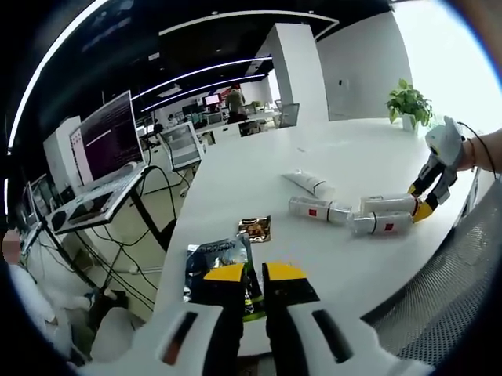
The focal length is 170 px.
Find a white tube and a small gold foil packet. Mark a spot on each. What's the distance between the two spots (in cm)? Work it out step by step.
White tube: at (316, 186), depth ≈ 34.5 cm
Small gold foil packet: at (256, 227), depth ≈ 30.7 cm
Difference in the image plane ≈ 15.4 cm
Depth difference = 34.5 - 30.7 = 3.8 cm
Total distance = √(difference in the image plane² + depth difference²) = √(15.4² + 3.8²) = 15.9 cm
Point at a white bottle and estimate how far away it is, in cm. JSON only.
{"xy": [372, 223], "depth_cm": 21.8}
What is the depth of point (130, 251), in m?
1.343
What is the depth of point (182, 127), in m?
1.700
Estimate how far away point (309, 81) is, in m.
2.499
